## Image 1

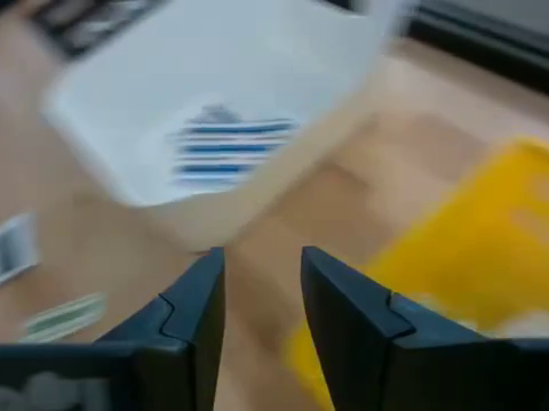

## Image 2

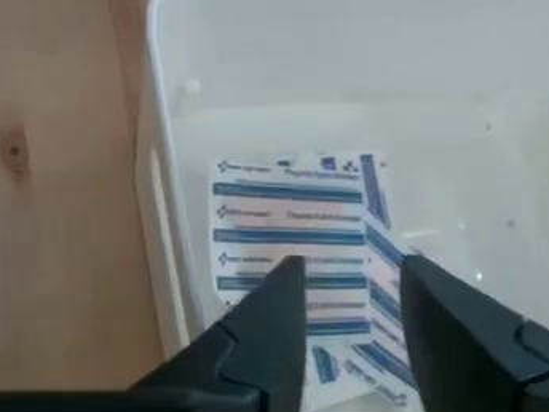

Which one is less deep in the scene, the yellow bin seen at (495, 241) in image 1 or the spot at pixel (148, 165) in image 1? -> the yellow bin seen at (495, 241) in image 1
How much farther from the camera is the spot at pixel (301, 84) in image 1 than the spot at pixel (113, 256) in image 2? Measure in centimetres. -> 12.4 cm
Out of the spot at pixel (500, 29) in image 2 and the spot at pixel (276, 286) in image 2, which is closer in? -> the spot at pixel (276, 286) in image 2
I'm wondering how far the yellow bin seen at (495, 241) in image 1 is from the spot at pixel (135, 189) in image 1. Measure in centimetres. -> 22.4 cm
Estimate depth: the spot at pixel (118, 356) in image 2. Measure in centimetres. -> 16.4 cm
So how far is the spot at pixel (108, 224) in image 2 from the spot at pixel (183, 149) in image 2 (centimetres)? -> 3.5 cm
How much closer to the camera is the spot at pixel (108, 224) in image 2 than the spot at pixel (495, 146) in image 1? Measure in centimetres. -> 7.8 cm
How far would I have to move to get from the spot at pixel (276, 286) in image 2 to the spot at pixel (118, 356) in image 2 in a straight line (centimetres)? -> 9.5 cm
